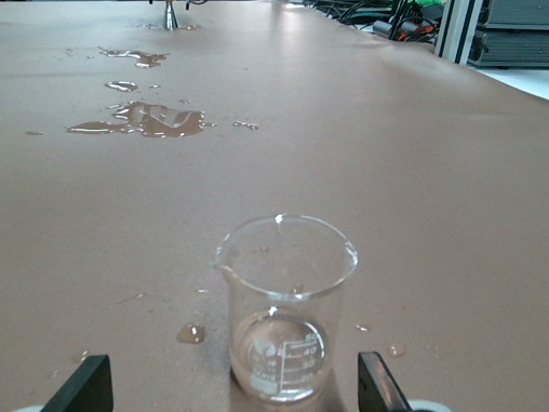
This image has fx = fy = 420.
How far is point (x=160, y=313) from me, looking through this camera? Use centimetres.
21.1 centimetres

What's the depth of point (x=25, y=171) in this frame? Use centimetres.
33.5 centimetres

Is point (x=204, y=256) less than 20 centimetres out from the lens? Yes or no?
no

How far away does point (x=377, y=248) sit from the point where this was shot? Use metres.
0.265 metres

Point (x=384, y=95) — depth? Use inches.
21.8 inches

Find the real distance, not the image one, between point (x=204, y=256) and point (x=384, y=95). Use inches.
15.7 inches

